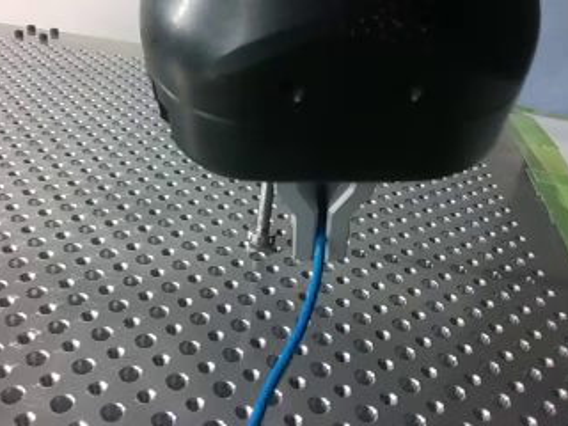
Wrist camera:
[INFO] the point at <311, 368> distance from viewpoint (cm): 24
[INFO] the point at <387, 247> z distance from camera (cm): 34
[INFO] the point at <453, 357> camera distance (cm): 26
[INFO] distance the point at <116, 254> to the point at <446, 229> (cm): 21
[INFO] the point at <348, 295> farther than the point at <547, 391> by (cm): 4
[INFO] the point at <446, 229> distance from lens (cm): 37
